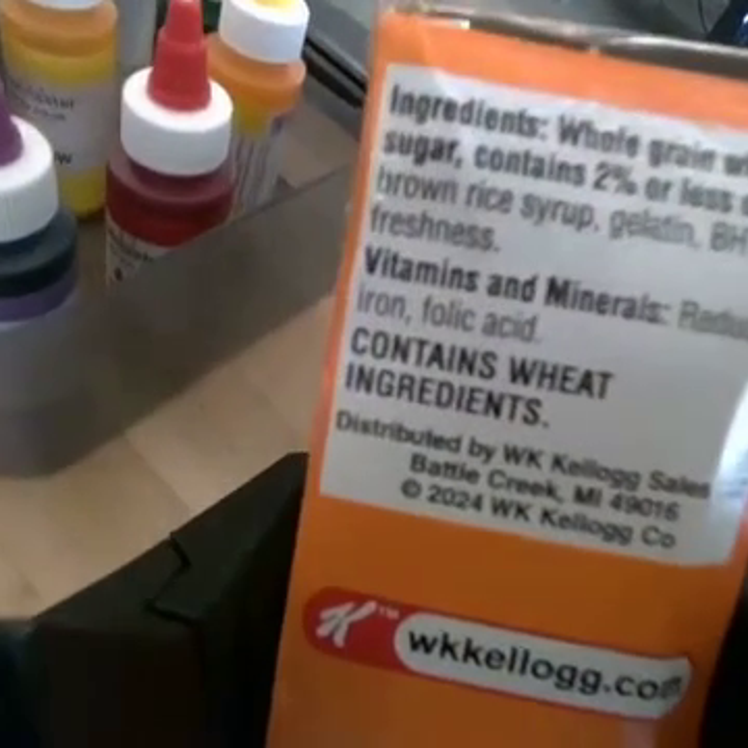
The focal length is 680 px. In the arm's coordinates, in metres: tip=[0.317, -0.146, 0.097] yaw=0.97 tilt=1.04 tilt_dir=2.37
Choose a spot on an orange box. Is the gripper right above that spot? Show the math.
Orange box: pixel (601, 198)
Going straight down, the gripper lands at: (447, 485)
Error right in the picture ~ -0.008 m (measured in the arm's xy plane; from this camera angle, the point appears right of the landing spot)
Error up in the picture ~ -0.004 m
Picture right, in the arm's axes = (cos(yaw), sin(yaw)) = (cos(0.97), sin(0.97)) = (0.565, 0.825)
Picture up, in the arm's axes = (-sin(yaw), cos(yaw)) = (-0.825, 0.565)
Move = error right * picture right + error up * picture up = -0.008 * (0.565, 0.825) + (-0.004) * (-0.825, 0.565) = (-0.001, -0.009) m
Goal = tip + move = (0.317, -0.146) + (-0.001, -0.009) = (0.316, -0.155) m
Distance to move = sqrt((-0.001)**2 + (-0.009)**2) = 0.009 m
Lined up (within 0.02 m)? 0.009 < 0.02, so yes
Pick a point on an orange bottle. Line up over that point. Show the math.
Orange bottle: pixel (258, 71)
Going straight down, the gripper lands at: (447, 485)
Error right in the picture ~ -0.044 m
Error up in the picture ~ 0.156 m
Picture right, in the arm's axes = (cos(yaw), sin(yaw)) = (cos(0.97), sin(0.97)) = (0.565, 0.825)
Picture up, in the arm's axes = (-sin(yaw), cos(yaw)) = (-0.825, 0.565)
Move = error right * picture right + error up * picture up = -0.044 * (0.565, 0.825) + 0.156 * (-0.825, 0.565) = (-0.154, 0.052) m
Goal = tip + move = (0.317, -0.146) + (-0.154, 0.052) = (0.163, -0.094) m
Distance to move = sqrt((-0.154)**2 + 0.052**2) = 0.163 m
Lined up already (within 0.02 m)? 0.163 >= 0.02, so no
